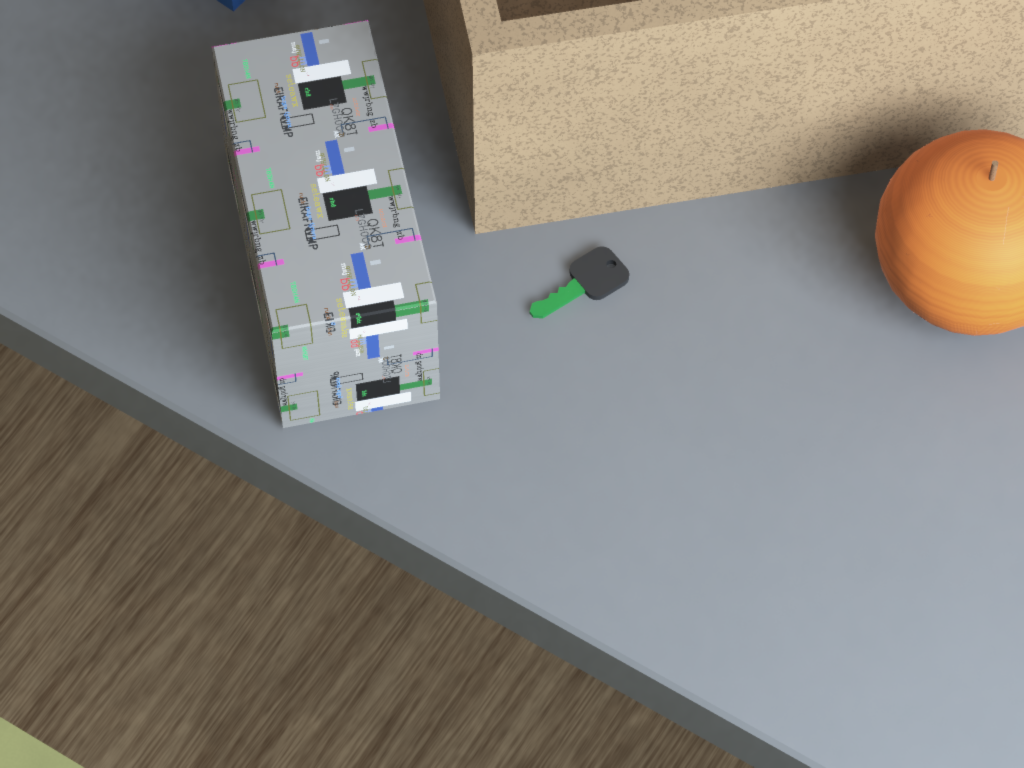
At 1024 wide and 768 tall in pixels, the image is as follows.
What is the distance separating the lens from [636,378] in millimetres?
1256

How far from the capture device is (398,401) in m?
1.244

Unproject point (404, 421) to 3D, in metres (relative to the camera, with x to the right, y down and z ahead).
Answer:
(-0.042, 0.015, 1.245)

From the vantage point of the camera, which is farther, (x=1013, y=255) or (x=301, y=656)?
(x=301, y=656)

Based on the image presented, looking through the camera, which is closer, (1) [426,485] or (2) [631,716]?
(1) [426,485]

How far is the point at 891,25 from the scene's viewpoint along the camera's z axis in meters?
1.223

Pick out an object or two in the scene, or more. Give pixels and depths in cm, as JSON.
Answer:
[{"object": "box", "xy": [328, 224], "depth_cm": 120.7}]

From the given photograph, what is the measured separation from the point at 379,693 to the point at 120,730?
0.508ft

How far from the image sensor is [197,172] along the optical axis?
1306 millimetres

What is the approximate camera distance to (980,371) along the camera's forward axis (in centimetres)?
125.7

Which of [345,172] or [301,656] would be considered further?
[301,656]

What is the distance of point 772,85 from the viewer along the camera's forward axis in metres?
1.242

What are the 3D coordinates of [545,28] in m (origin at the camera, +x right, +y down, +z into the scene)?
(0.013, -0.134, 1.195)

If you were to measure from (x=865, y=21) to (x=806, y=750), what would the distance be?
0.279 meters

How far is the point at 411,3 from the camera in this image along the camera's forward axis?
135.2 centimetres

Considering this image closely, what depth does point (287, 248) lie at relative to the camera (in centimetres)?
120.1

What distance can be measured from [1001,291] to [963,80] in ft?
0.324

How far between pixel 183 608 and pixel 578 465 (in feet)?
2.411
